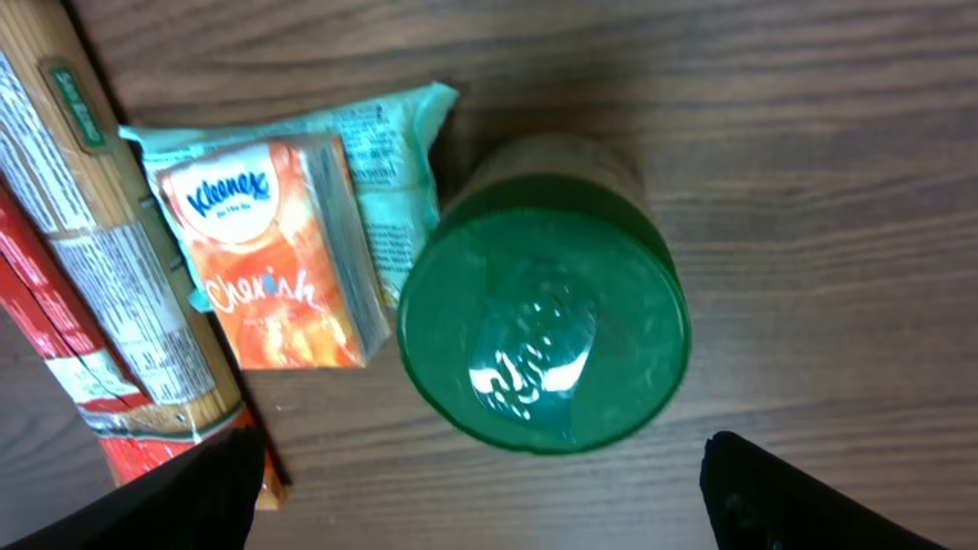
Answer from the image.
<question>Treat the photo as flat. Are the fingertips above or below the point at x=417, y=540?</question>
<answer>above</answer>
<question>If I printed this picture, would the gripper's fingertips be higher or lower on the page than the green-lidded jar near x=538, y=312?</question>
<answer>lower</answer>
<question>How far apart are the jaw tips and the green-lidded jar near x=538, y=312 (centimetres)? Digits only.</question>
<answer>3.1</answer>
